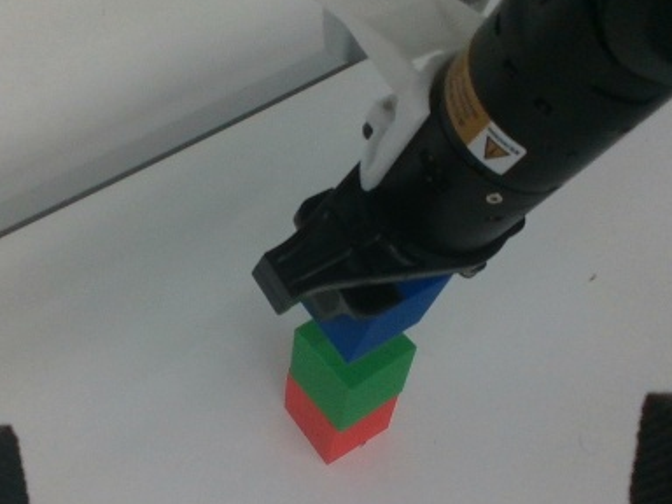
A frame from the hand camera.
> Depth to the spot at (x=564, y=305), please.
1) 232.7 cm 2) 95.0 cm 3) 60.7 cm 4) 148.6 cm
3
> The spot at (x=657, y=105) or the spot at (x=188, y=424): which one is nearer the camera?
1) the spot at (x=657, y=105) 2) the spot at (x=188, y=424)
1
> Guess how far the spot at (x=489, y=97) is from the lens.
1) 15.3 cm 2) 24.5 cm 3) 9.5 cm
2
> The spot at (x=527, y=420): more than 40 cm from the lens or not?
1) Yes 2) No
1
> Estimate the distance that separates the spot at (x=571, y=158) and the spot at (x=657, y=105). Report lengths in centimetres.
2.9 cm.
